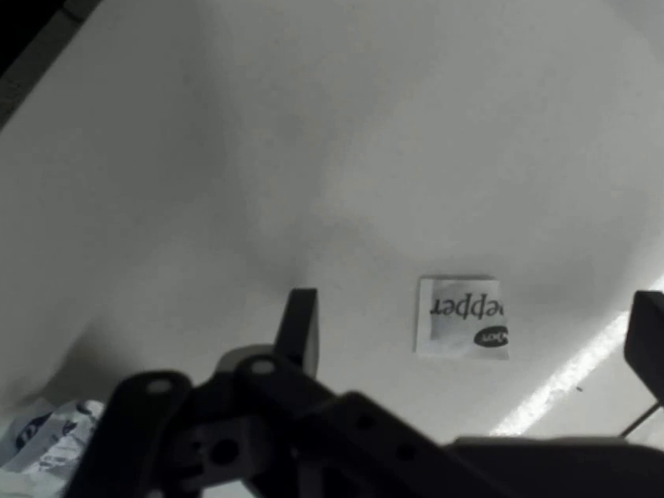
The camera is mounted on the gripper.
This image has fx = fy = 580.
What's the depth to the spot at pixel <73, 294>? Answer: 181 mm
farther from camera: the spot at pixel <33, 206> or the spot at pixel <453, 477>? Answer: The spot at pixel <33, 206>
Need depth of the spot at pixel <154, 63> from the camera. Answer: 165 mm
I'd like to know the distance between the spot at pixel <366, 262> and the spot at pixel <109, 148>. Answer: 82 mm
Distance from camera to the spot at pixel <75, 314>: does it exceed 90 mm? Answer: Yes
